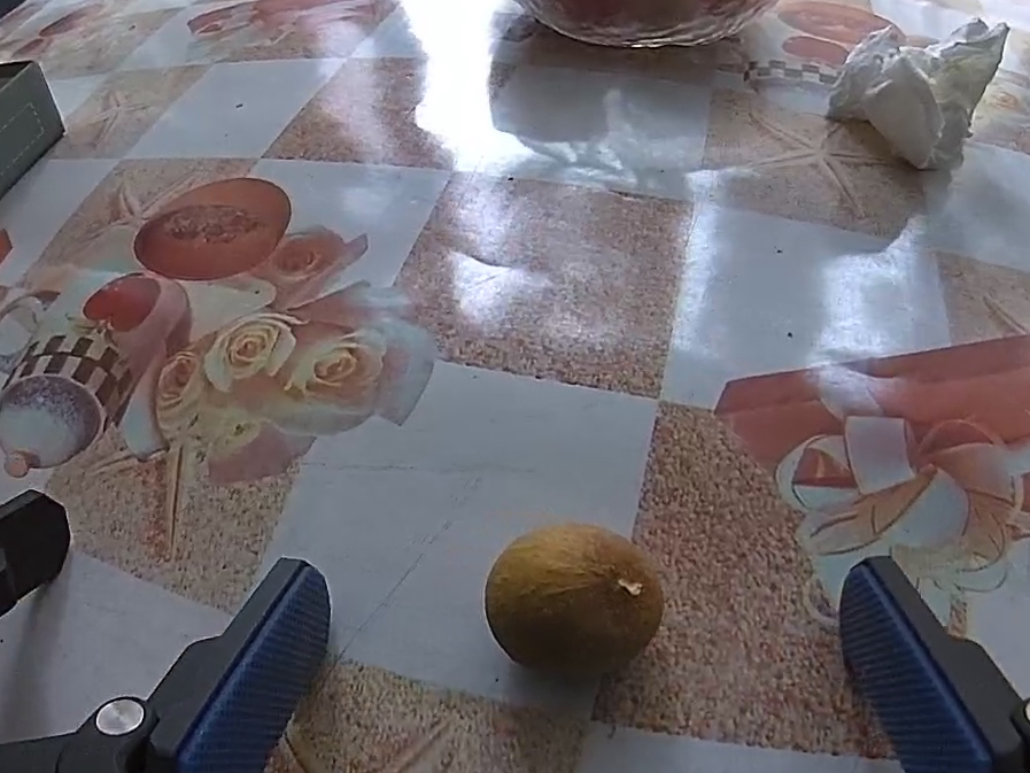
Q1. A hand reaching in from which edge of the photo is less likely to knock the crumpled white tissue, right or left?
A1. left

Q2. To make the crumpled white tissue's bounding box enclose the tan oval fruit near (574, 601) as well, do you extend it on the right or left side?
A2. left

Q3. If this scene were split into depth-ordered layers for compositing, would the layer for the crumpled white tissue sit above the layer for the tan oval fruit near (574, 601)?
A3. no

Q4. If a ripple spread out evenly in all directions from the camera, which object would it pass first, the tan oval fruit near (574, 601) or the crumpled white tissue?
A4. the tan oval fruit

